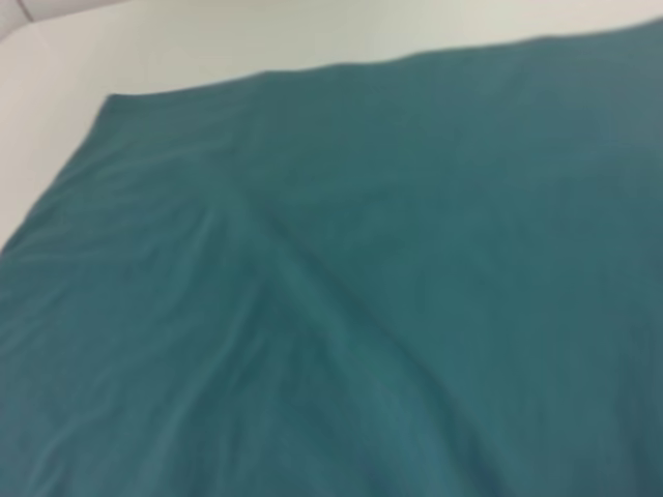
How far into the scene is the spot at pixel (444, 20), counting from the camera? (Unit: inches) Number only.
22.8

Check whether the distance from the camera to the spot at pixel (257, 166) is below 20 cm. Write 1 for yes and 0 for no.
0

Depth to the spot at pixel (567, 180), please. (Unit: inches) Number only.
15.1

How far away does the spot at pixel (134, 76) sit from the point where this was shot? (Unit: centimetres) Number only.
69.1

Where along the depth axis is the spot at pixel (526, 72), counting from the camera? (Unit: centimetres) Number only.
48.1

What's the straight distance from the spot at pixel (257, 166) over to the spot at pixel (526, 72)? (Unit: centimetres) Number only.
21.9

